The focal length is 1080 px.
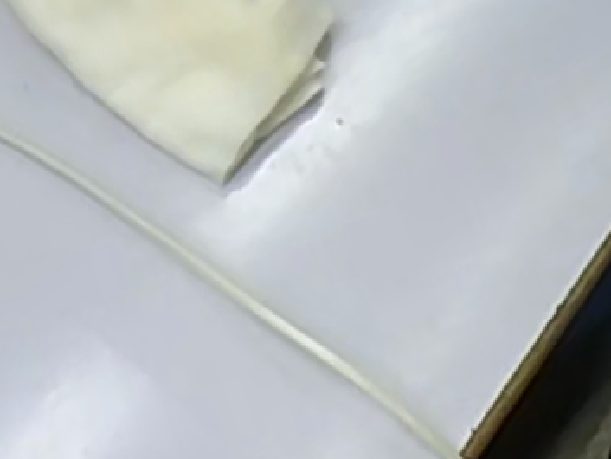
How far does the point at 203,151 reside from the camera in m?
0.37

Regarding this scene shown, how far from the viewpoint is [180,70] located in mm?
375

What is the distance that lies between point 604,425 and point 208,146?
0.26m

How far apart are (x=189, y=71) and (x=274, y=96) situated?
0.03m

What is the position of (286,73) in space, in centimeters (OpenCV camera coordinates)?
(-0.7, -5.5, 37.6)

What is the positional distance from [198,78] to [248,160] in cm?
3.4

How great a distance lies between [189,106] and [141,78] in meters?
0.02

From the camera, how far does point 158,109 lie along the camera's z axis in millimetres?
375

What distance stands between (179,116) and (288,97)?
0.04 m

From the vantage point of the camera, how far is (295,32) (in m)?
0.38

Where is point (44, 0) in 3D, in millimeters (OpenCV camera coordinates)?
(-95, -83, 380)

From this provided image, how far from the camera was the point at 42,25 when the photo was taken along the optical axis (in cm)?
38.1

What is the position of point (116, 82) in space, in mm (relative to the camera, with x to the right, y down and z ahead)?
(-67, -52, 376)

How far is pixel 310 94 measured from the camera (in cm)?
38.8

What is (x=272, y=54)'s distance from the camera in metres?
0.38

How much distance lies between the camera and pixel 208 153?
37.2cm

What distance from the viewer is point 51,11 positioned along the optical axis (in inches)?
14.95
